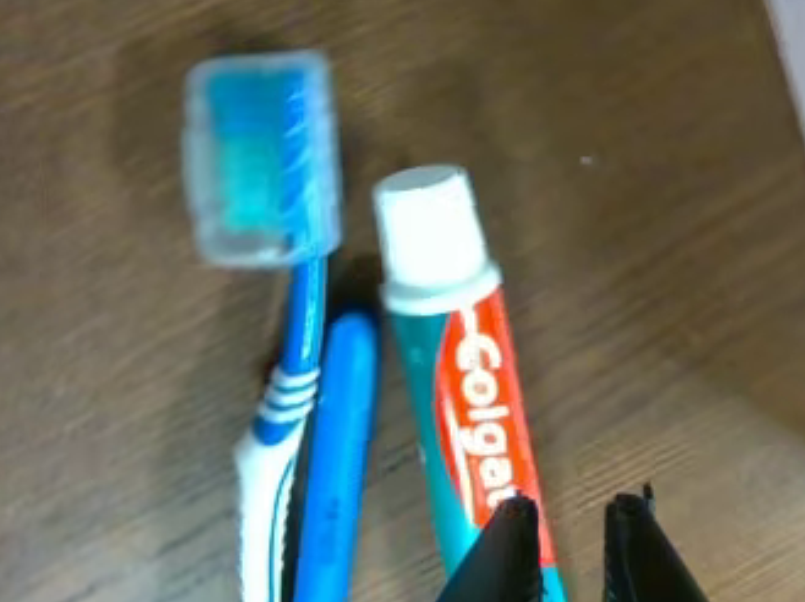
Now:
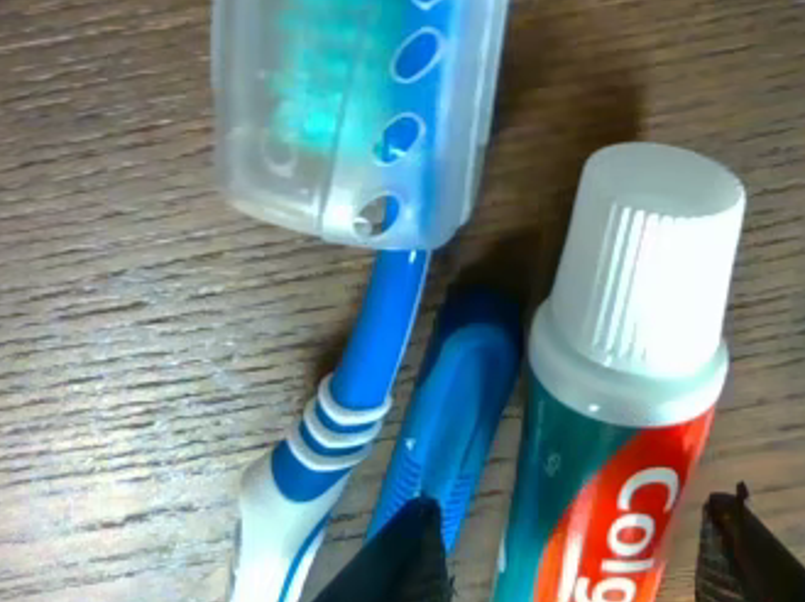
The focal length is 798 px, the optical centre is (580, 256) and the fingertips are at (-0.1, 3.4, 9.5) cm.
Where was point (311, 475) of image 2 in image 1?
[279, 426]
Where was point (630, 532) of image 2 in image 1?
[478, 386]
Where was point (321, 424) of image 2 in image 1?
[279, 392]
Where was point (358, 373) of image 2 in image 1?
[295, 349]
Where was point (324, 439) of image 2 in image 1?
[282, 400]
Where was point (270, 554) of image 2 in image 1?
[262, 483]
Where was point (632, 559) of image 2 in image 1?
[490, 406]
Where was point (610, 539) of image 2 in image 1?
[466, 393]
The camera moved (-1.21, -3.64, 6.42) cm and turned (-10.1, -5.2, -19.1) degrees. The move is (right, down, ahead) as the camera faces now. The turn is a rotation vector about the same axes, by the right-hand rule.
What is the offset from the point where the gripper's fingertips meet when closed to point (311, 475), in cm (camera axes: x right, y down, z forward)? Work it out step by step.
Match in image 1: (279, 426)
Lens distortion: small
Corrected for the turn = (279, 426) rotated by (10.1, 5.2, 19.1) degrees = (347, 191)
Shift in y = 191 - 475 = -284 px
Pixels from centre = 191 - 256 = -65 px
Depth = (focal length * move down - pixels from centre * move ahead) / shift = (798 * (-3.64) - (-65) * 6.42) / (-284) = (-2904.72 - (-417.3)) / (-284) = -2487.42 / (-284) = 8.8 cm
Right of the camera = (x - centre x) * depth / focal length = (311 - 580) * 8.8 / 798 = -3.0 cm
Down from the camera = (y - centre y) * depth / focal length = (475 - 256) * 8.8 / 798 = 2.4 cm
From the fingertips = (right, down, depth) - fingertips = (-3.0, 2.4, 8.8) - (-0.1, 3.4, 9.5) = (-2.9, -1.0, -0.7) cm
Between the fingers? maybe
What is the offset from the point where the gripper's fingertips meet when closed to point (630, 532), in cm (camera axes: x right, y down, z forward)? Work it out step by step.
Match in image 1: (478, 386)
Lens distortion: small
Corrected for the turn = (478, 386) rotated by (10.1, 5.2, 19.1) degrees = (537, 218)
Shift in y = 218 - 532 = -314 px
Pixels from centre = 218 - 256 = -38 px
Depth = (focal length * move down - pixels from centre * move ahead) / shift = (798 * (-3.64) - (-38) * 6.42) / (-314) = (-2904.72 - (-243.96)) / (-314) = -2660.76 / (-314) = 8.5 cm
Right of the camera = (x - centre x) * depth / focal length = (630 - 580) * 8.5 / 798 = 0.5 cm
Down from the camera = (y - centre y) * depth / focal length = (532 - 256) * 8.5 / 798 = 2.9 cm
From the fingertips = (right, down, depth) - fingertips = (0.5, 2.9, 8.5) - (-0.1, 3.4, 9.5) = (0.6, -0.5, -1.0) cm
Between the fingers? yes
